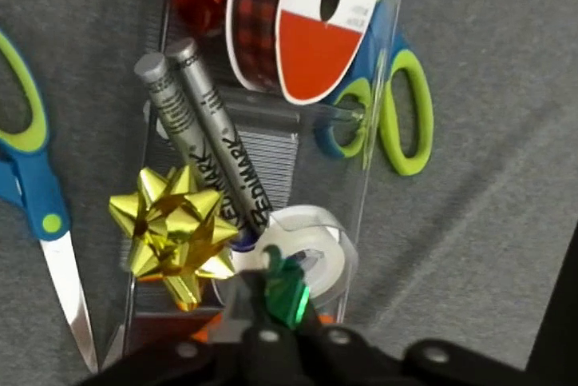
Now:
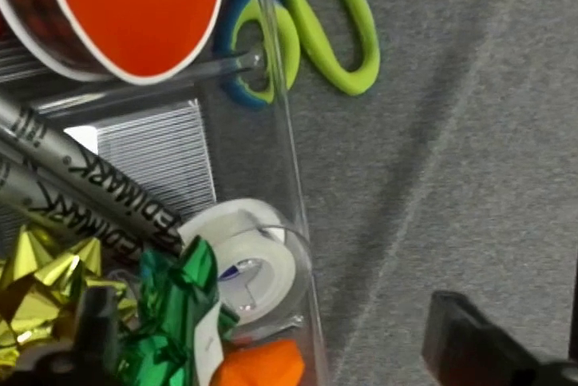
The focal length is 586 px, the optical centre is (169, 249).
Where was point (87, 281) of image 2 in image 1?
[215, 218]
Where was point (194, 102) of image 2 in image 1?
[294, 136]
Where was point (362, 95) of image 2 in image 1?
[408, 177]
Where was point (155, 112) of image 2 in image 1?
[266, 132]
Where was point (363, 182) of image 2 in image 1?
[387, 244]
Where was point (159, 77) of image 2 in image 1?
[299, 101]
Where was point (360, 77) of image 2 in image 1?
[412, 163]
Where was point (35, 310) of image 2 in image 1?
[181, 219]
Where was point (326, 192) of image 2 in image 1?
[359, 241]
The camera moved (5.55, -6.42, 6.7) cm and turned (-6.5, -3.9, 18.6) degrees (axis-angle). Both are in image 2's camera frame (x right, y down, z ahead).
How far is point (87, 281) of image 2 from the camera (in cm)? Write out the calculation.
In image 1: (215, 218)
Lens distortion: small
Without the rotation = (215, 218) rotated by (6.5, 3.9, -18.6) degrees = (232, 131)
Disparity in y = 131 - 281 = -150 px
Pixels from centre = 131 - 249 = -118 px
Depth = (focal length · move down - pixels from centre · move ahead) / disparity = (586 · (-6.42) - (-118) · 6.7) / (-150) = (-3762.12 - (-790.6)) / (-150) = -2971.52 / (-150) = 19.8 cm
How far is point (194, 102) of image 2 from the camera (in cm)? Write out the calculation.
In image 1: (294, 136)
Lens distortion: small
Without the rotation = (294, 136) rotated by (6.5, 3.9, -18.6) degrees = (285, 21)
Disparity in x = 285 - 194 = 91 px
Pixels from centre = 285 - 169 = 116 px
Depth = (focal length · move right - pixels from centre · move ahead) / disparity = (586 · 5.55 - 116 · 6.7) / 91 = (3252.3 - 777.2) / 91 = 2475.1 / 91 = 27.2 cm
